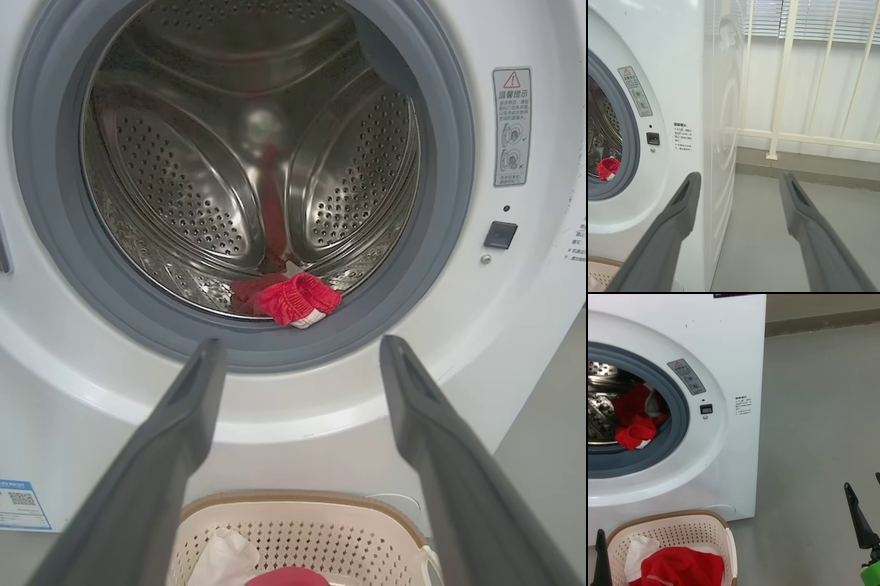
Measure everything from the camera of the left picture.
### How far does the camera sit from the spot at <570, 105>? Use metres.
0.255 m

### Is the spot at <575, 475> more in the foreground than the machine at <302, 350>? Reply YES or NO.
NO

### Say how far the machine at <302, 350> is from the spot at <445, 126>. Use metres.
0.221 m

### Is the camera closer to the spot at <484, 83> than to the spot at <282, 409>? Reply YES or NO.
YES

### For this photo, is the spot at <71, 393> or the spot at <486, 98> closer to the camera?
the spot at <486, 98>

